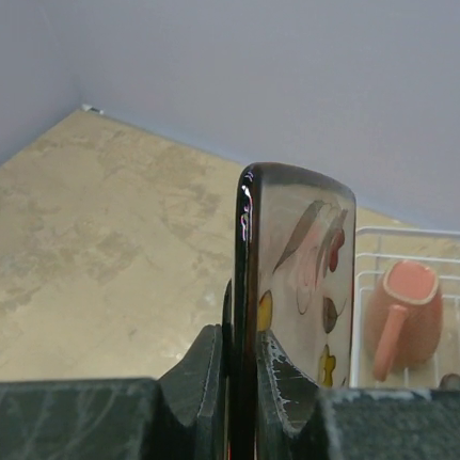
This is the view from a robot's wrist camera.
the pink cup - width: 0.074 meters
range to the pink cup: 0.435 meters
